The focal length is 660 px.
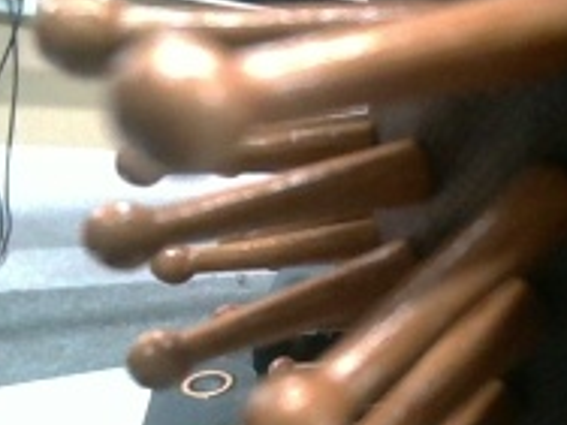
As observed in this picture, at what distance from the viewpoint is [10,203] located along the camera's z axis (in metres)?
1.503

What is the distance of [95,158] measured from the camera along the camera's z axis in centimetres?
155.1

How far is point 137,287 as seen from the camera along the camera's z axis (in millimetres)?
1617

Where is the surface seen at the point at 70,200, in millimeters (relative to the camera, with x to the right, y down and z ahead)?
(-467, -22, 1586)

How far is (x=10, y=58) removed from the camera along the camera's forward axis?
52.36 inches

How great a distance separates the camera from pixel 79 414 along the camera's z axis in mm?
404

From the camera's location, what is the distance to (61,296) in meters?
1.537

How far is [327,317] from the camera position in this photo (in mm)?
72

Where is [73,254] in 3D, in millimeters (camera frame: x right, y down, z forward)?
(-482, 104, 1646)

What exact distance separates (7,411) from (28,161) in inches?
45.23

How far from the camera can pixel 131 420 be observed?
1.321 feet

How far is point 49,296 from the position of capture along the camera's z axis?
1.528 meters

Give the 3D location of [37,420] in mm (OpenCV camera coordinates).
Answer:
(-140, 121, 398)
